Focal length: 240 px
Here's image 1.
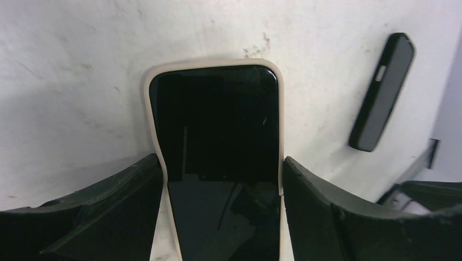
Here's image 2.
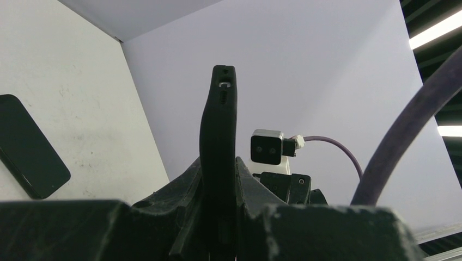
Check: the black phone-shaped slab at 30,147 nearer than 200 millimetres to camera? no
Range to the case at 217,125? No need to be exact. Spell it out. eighty millimetres
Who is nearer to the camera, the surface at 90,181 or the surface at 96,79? the surface at 90,181
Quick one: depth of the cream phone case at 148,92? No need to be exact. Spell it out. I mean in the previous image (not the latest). one hundred twenty-four millimetres
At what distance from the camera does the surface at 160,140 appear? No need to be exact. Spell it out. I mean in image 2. eight hundred eleven millimetres
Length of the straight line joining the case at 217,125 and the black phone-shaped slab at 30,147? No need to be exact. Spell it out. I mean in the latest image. three hundred sixty-nine millimetres
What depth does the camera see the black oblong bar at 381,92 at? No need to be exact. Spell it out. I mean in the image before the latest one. two hundred ninety-one millimetres
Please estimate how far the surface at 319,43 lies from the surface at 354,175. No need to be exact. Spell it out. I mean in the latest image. four hundred sixty-seven millimetres
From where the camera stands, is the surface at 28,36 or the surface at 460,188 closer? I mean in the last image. the surface at 28,36
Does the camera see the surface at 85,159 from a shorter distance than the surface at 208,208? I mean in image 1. yes
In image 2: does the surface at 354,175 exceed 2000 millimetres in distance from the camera no
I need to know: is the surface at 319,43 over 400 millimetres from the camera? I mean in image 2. yes
